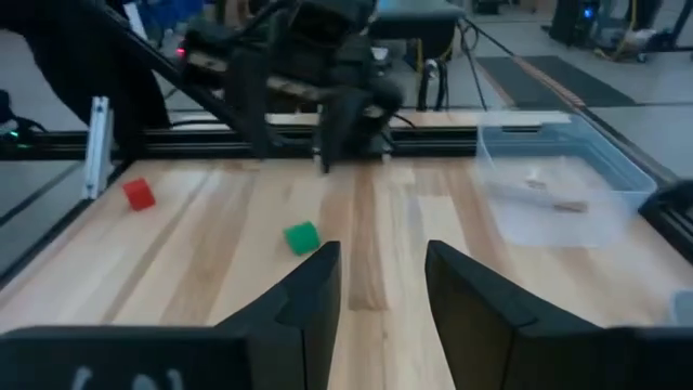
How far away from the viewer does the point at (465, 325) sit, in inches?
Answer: 3.0 in
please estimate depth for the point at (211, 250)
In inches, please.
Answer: 15.9 in
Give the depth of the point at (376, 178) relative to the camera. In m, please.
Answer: 0.519 m
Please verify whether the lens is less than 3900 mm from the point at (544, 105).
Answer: yes
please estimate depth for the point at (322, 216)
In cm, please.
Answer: 44.9 cm
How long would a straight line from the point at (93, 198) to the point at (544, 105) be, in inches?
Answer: 133.1 in
